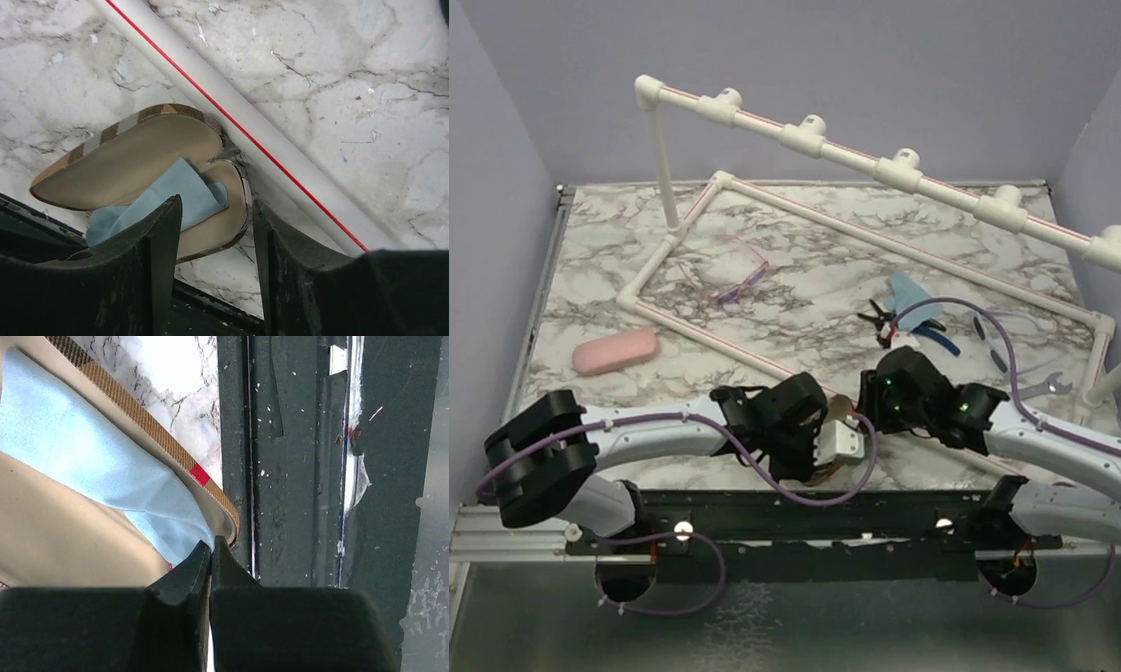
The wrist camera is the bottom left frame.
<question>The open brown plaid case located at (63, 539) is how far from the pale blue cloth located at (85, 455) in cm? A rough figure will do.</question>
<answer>Approx. 6 centimetres</answer>
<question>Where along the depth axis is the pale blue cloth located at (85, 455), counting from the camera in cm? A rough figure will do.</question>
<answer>Approx. 13 centimetres</answer>
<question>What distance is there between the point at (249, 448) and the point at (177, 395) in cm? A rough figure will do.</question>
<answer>Approx. 5 centimetres</answer>
